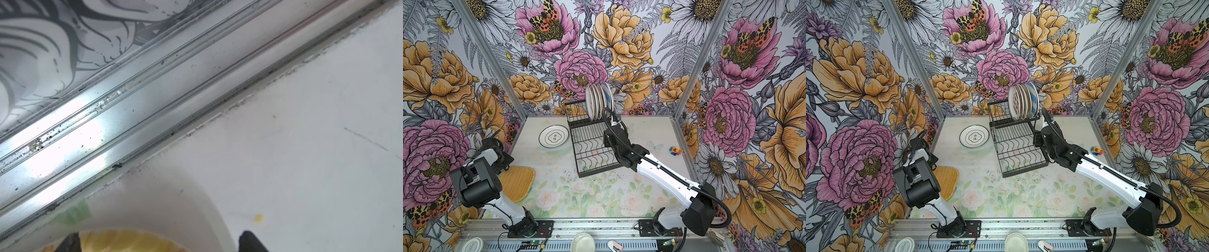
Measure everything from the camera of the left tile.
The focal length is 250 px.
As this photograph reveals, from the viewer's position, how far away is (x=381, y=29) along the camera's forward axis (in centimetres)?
14.8

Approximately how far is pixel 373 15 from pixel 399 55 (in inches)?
0.98

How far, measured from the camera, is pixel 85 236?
105mm

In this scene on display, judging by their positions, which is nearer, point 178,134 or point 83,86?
point 178,134

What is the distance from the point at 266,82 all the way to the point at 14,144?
17.2 centimetres

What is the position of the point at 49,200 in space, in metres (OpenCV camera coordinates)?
(-0.091, 0.042, 0.138)

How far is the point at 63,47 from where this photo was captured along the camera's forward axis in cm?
8.4

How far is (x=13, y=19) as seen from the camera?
0.052 meters

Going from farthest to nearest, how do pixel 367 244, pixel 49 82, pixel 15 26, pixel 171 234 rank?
pixel 367 244
pixel 171 234
pixel 49 82
pixel 15 26

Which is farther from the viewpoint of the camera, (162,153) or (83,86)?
(83,86)

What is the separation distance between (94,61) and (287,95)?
10.7 centimetres

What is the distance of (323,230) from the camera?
0.153 metres

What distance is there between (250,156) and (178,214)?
0.159 ft

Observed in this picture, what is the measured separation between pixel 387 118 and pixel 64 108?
19.7 cm

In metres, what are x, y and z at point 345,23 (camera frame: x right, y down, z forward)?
(0.084, -0.058, 0.159)

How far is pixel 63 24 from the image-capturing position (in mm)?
69

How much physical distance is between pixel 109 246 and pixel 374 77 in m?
0.158

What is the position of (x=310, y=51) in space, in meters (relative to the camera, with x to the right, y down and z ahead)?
(0.058, -0.039, 0.144)

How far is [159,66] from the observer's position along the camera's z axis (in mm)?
170

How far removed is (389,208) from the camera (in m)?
0.159

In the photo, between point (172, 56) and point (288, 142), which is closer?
point (288, 142)

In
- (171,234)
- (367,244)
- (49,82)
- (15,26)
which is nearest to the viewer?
(15,26)

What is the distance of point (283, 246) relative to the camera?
15.0cm
